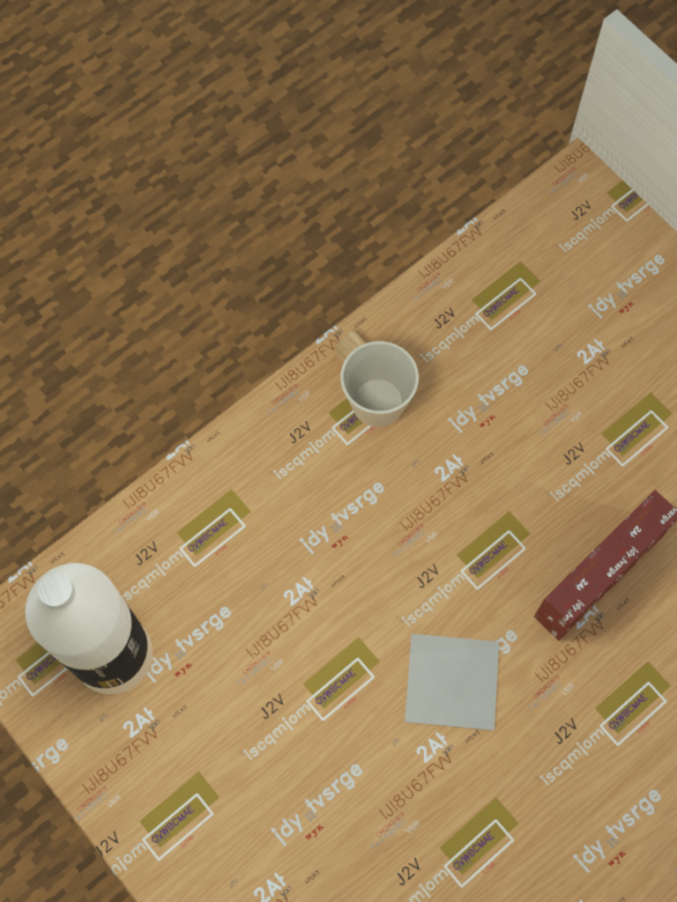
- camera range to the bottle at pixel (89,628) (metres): 1.25
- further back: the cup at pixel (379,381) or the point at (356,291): point at (356,291)
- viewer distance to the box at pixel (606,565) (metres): 1.43
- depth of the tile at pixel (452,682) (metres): 1.48
